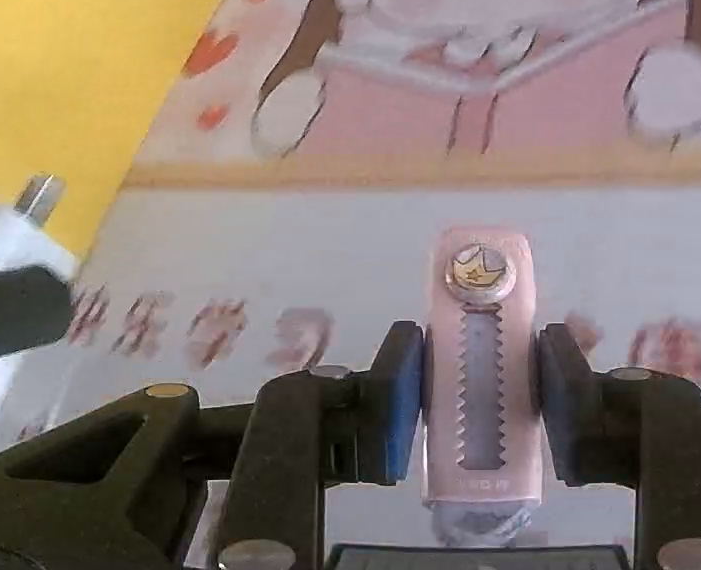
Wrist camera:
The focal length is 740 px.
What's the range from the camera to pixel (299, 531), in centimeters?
6.7 centimeters or so.
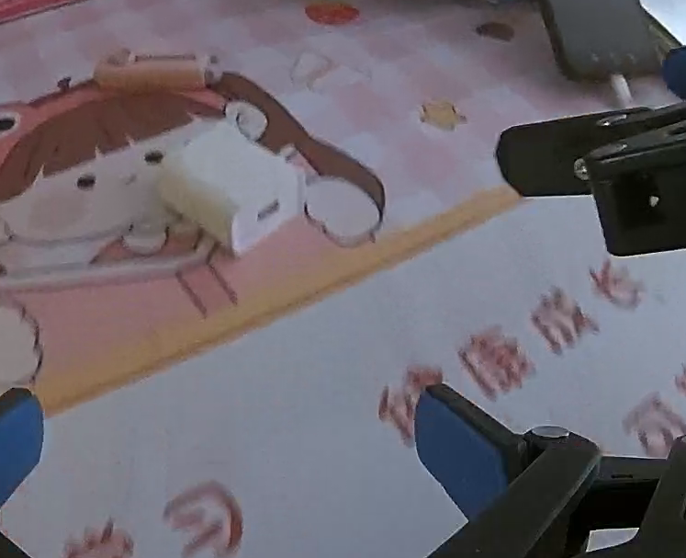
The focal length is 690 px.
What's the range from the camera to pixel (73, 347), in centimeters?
25.1 centimeters or so.
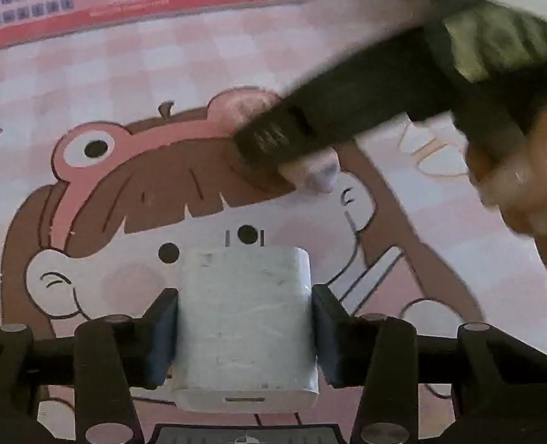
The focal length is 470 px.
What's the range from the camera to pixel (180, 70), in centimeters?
29.5 centimeters or so.
